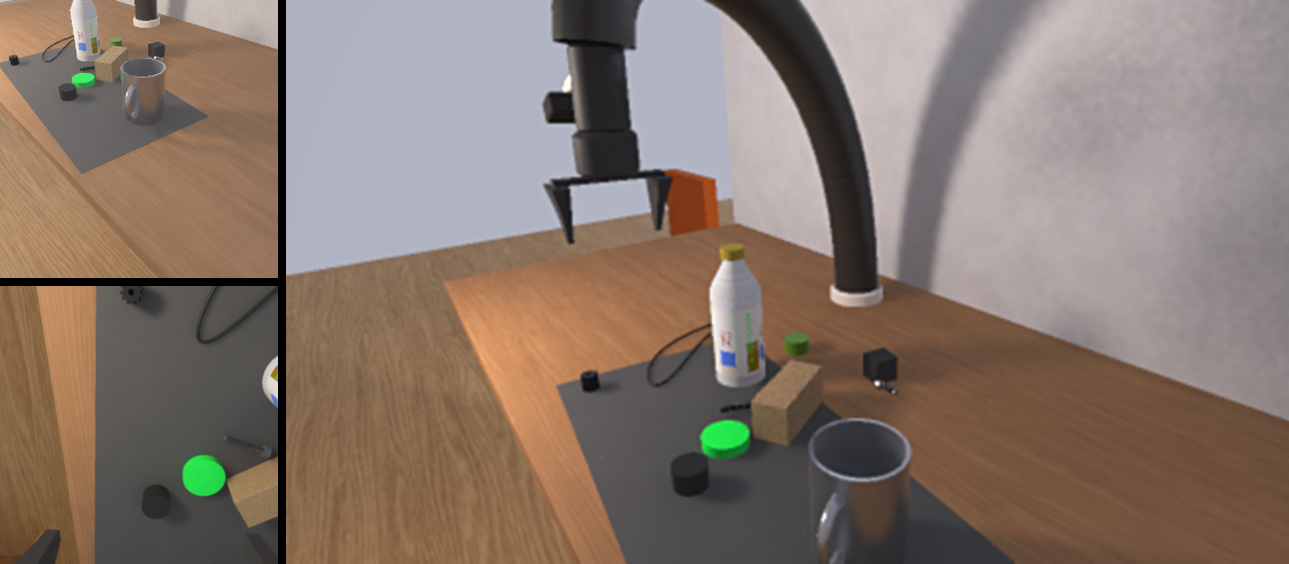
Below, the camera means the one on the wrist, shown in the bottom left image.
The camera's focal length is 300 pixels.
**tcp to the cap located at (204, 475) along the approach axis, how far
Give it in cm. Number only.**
20.6

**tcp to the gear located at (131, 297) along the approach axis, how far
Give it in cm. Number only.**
20.2

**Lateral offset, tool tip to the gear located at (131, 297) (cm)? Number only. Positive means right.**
-2.2

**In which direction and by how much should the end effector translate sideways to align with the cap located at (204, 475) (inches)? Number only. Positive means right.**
2.4

